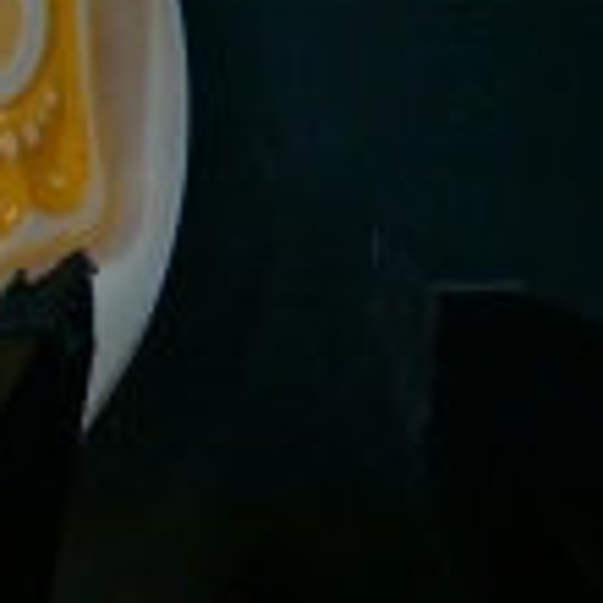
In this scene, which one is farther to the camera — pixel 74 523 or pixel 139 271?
pixel 74 523

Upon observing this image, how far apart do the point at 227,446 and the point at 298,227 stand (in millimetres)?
39

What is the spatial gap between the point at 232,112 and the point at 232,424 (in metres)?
0.051

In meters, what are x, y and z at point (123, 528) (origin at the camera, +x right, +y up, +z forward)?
(-0.040, -0.038, 0.192)

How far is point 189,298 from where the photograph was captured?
0.188 meters

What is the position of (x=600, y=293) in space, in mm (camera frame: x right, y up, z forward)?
(62, 2, 191)

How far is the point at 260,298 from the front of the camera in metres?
0.188

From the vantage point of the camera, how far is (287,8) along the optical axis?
0.182 metres

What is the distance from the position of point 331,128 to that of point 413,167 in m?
0.018

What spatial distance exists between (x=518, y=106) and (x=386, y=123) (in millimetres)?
27

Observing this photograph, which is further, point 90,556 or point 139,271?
point 90,556

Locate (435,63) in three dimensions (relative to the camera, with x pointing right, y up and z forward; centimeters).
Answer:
(2.8, 3.8, 18.5)

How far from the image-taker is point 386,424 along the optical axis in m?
0.192

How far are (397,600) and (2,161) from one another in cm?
10.9

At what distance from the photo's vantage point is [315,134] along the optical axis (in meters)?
0.185

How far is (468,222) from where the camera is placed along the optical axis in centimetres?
18.8

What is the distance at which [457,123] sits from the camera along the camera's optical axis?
18.6cm

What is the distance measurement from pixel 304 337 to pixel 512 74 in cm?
6.1

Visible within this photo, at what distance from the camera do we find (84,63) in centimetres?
15.9

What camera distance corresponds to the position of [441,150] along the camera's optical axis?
0.612ft
